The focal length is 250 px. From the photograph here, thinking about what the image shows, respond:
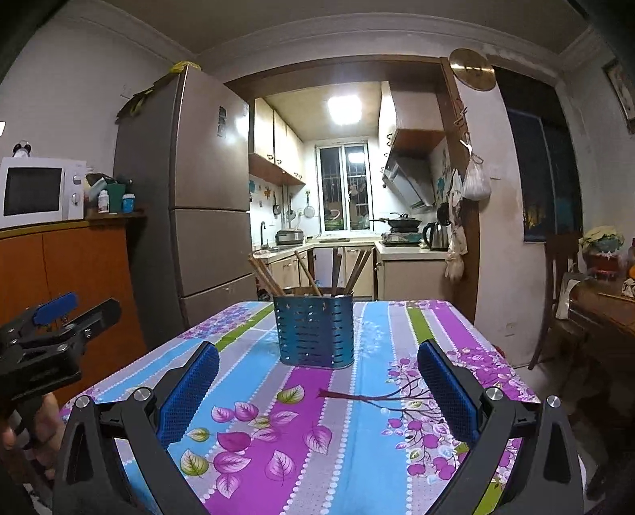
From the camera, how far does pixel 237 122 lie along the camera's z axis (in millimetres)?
1165

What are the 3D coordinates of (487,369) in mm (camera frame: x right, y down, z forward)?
(301, 193, 325)

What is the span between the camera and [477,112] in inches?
43.30

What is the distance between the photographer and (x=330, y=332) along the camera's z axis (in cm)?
41.5

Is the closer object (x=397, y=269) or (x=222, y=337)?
(x=222, y=337)

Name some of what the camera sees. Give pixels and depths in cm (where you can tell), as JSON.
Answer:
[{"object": "microwave", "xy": [37, 191]}, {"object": "holder", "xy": [314, 331], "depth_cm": 42.2}, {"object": "chopsticks", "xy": [267, 275], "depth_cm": 44.7}]

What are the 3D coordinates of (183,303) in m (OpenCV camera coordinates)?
(-0.530, 0.178, 0.862)

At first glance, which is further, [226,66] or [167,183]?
[226,66]

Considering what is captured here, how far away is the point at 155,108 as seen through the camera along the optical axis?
0.823 metres

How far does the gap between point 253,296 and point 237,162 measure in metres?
0.749

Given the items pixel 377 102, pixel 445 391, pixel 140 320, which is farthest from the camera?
pixel 377 102

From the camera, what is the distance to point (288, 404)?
31.9 centimetres

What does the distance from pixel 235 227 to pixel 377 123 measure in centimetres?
254.0

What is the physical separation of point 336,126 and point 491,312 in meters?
2.775

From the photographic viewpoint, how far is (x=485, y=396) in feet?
0.201

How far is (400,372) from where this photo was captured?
378mm

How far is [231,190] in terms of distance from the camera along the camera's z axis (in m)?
1.167

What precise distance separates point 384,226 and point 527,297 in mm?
2395
